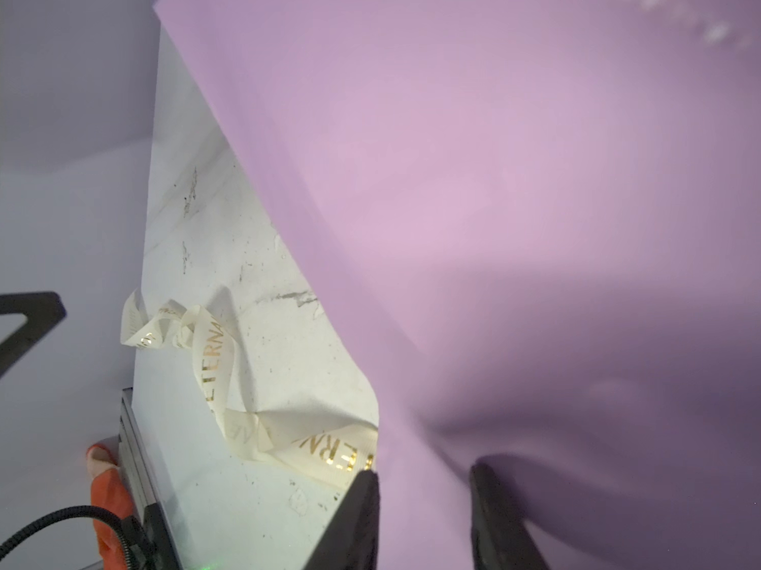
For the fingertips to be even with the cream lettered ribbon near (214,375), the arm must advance 11 centimeters.
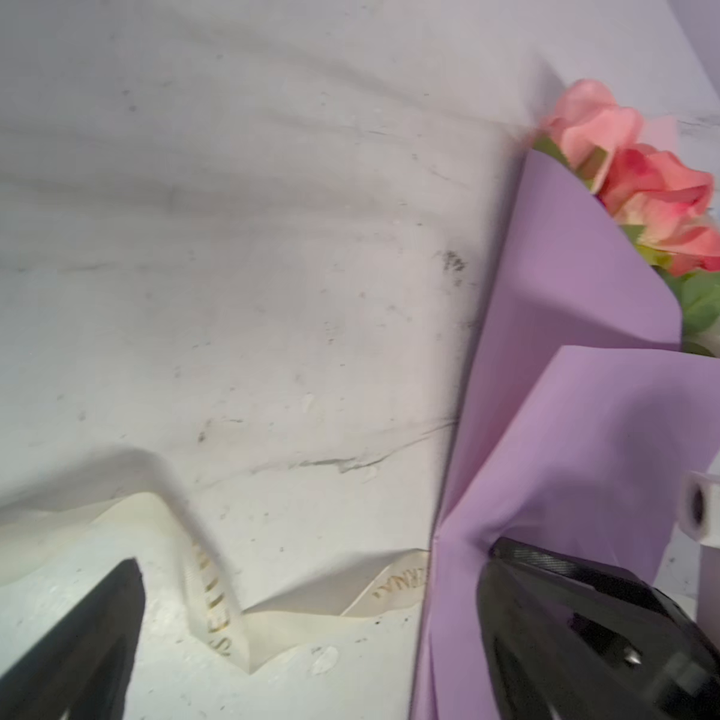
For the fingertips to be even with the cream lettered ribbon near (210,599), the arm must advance 6 centimeters.
